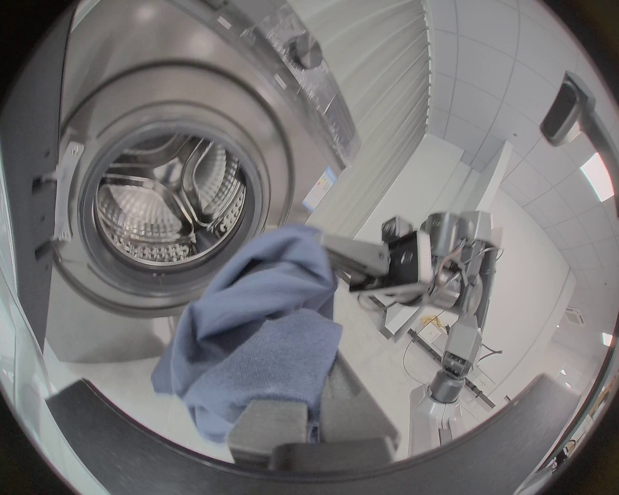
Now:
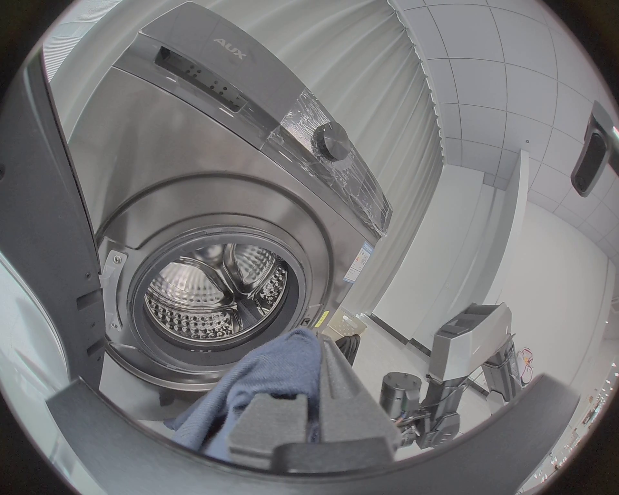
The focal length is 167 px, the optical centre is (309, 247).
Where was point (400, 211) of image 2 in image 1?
[373, 166]
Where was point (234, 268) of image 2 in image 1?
[193, 195]
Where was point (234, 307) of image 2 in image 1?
[193, 240]
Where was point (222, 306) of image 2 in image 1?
[181, 238]
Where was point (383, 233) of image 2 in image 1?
[348, 162]
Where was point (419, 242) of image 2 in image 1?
[387, 202]
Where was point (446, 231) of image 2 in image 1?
[414, 196]
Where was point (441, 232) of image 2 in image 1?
[409, 196]
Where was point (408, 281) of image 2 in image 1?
[371, 237]
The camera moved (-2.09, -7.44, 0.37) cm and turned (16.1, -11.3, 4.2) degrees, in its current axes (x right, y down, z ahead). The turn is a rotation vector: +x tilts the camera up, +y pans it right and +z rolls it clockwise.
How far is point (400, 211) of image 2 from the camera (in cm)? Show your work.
Match in image 1: (373, 166)
Lens distortion: too large to triangulate
Depth ≈ 166.3 cm
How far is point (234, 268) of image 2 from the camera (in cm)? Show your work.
Match in image 1: (193, 195)
Lens distortion: too large to triangulate
Depth ≈ 53.4 cm
